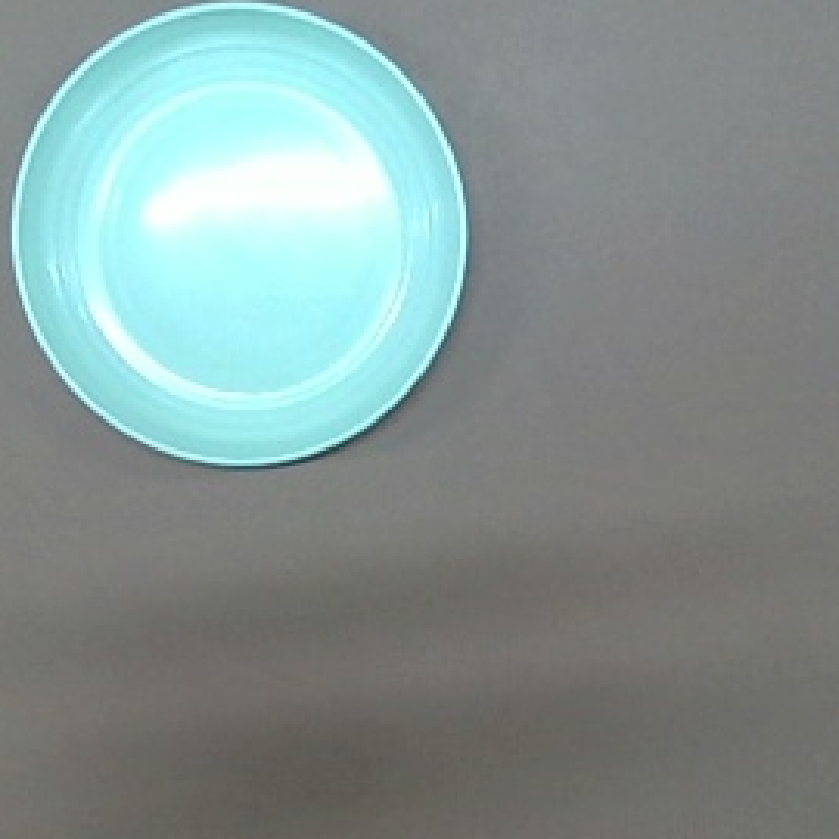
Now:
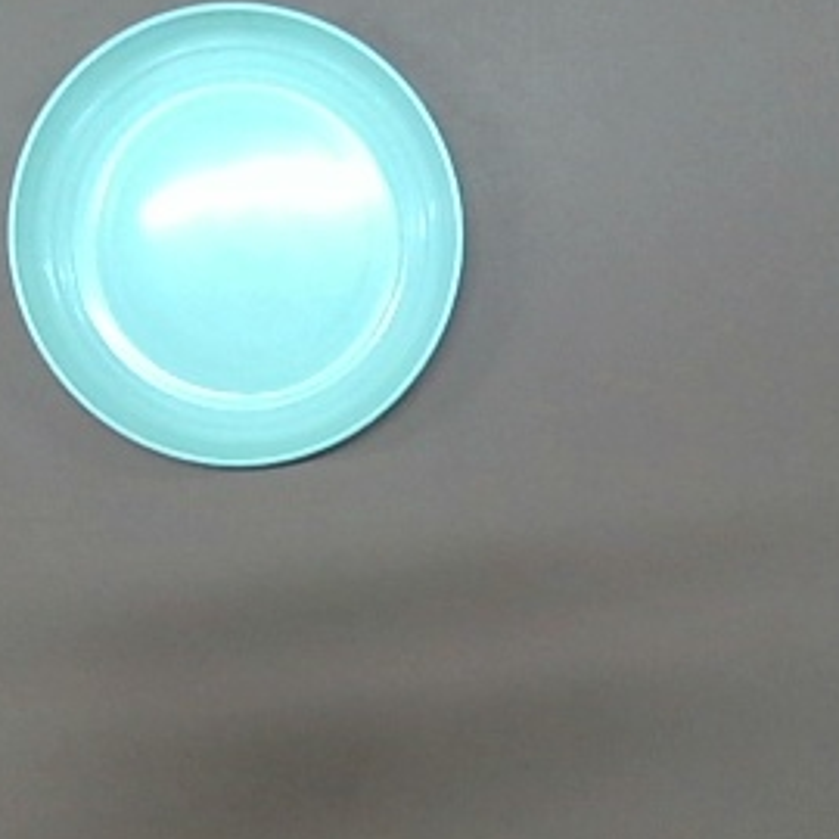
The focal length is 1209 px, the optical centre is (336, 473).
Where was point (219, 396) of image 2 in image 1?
[222, 395]
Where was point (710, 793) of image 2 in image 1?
[712, 794]
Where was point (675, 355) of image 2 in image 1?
[679, 356]
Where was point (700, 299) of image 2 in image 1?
[704, 300]
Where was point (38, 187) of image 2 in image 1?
[42, 187]
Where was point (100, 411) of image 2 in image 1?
[104, 411]
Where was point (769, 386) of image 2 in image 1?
[772, 387]
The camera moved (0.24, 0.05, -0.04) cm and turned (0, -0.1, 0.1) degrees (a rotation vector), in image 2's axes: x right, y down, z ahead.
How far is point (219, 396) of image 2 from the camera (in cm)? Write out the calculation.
Same point in image 1: (222, 395)
Lens distortion: small
Corrected for the turn = (222, 395) rotated by (0, 0.1, -0.1) degrees = (224, 395)
Parallax in x = 224 - 219 = 5 px, too small to triangulate
Depth by eye ≈ 54.7 cm
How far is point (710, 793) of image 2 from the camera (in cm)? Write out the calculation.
Same point in image 1: (712, 794)
Lens distortion: small
Corrected for the turn = (712, 794) rotated by (0, 0.1, -0.1) degrees = (715, 794)
Parallax in x = 715 - 710 = 5 px, too small to triangulate
Depth by eye ≈ 57.3 cm
